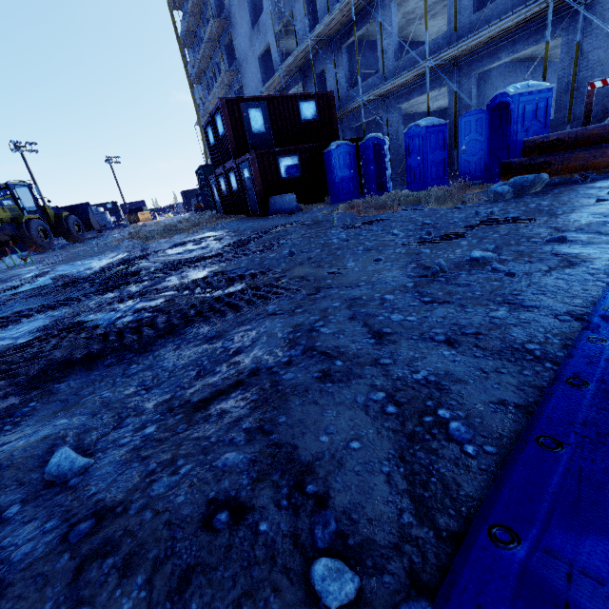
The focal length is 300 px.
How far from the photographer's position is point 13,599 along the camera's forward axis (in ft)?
2.81

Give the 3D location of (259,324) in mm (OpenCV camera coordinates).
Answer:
(-372, 160, 2504)

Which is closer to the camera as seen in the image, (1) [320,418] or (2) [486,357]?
(1) [320,418]

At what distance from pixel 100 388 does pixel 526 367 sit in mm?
2697

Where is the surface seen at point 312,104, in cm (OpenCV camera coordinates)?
(41, -1023, 1555)

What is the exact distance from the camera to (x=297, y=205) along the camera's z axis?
38.5 feet

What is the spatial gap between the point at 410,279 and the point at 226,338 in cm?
165

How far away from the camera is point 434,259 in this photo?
10.2ft

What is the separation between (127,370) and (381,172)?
1412 centimetres

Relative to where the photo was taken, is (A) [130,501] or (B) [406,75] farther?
(B) [406,75]

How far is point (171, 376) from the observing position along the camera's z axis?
7.00 feet

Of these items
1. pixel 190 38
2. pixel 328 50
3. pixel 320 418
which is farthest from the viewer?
pixel 190 38

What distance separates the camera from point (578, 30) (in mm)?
8609

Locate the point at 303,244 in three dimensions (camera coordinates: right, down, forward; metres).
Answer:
(-0.03, -1.09, 5.49)

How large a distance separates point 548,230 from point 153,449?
167 inches

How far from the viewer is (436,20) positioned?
677 inches

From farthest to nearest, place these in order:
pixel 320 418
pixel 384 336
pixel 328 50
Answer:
pixel 328 50 > pixel 384 336 > pixel 320 418

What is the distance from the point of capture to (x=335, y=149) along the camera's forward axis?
12.7m

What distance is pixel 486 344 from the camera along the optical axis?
1.57m

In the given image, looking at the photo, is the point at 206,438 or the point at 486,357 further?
the point at 486,357

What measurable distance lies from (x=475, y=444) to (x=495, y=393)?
306 millimetres

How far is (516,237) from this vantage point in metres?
3.32

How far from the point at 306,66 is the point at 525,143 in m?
18.9
